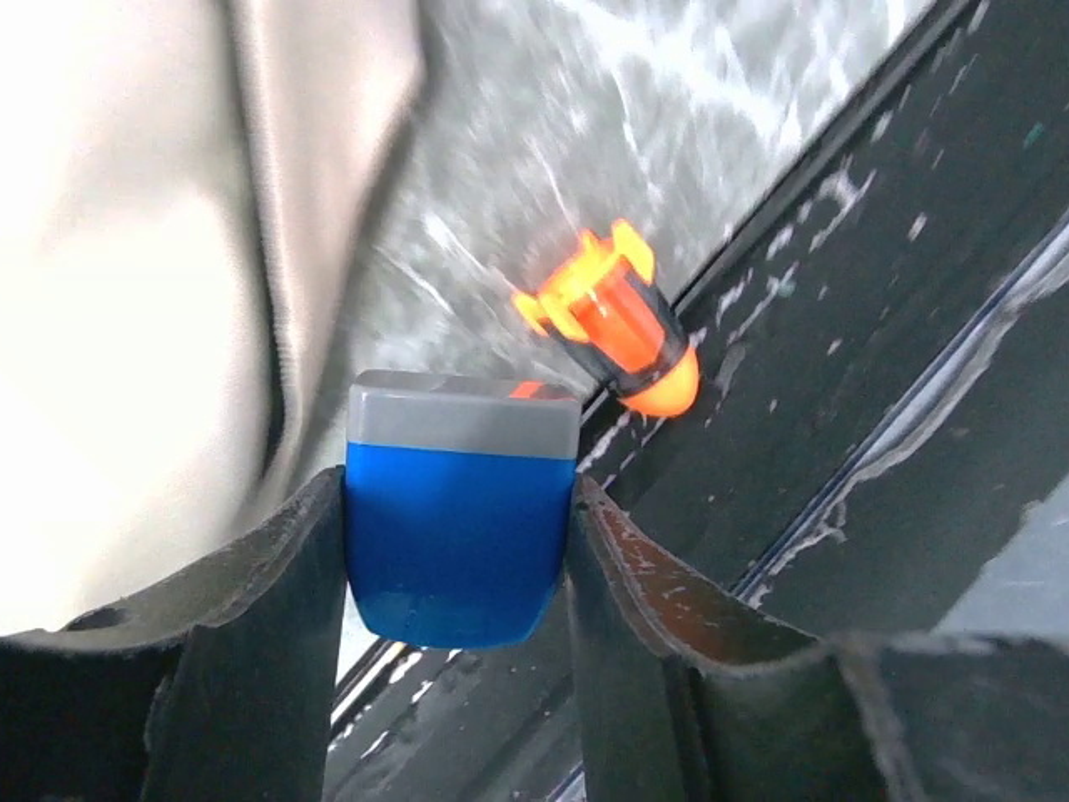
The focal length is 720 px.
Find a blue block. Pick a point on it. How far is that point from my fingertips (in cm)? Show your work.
Where the fingertips would meet: at (464, 490), depth: about 14.9 cm
Blue block: at (455, 552), depth: about 13.8 cm
Forward = object depth - fingertip depth = 13.8 - 14.9 = -1.1 cm
Right of the fingertips: about -0.1 cm
Down from the fingertips: about 1.1 cm
Total distance = sqrt(forward^2 + right^2 + down^2) = sqrt((-1.1)^2 + (-0.1)^2 + 1.1^2) = 1.6 cm
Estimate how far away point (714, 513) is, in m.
0.208
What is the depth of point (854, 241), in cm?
20.3
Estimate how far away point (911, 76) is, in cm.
20.0
